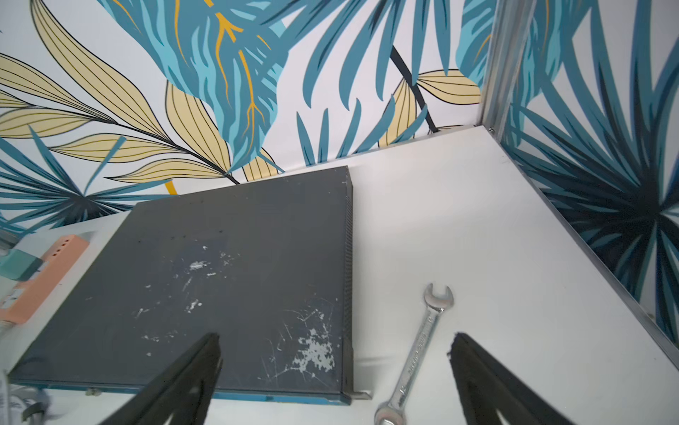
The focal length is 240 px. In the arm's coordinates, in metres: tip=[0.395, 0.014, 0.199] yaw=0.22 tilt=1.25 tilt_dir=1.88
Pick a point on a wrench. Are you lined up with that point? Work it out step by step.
Wrench: at (385, 412)
Spot straight below the gripper: (382, 412)
Offset right in the image ~ 0.002 m
Offset up in the image ~ 0.001 m
Image right, in the arm's axes = (cos(yaw), sin(yaw)) = (cos(0.22), sin(0.22)) = (0.976, 0.218)
Image up, in the arm's axes = (-sin(yaw), cos(yaw)) = (-0.218, 0.976)
Move = offset right * image right + offset up * image up = 0.002 * (0.976, 0.218) + 0.001 * (-0.218, 0.976) = (0.002, 0.001) m
Goal = tip + move = (0.395, 0.014) + (0.002, 0.001) = (0.397, 0.015) m
Length of the move = sqrt(0.002**2 + 0.001**2) = 0.002 m
Lined up (within 0.02 m)? 0.002 < 0.02, so yes
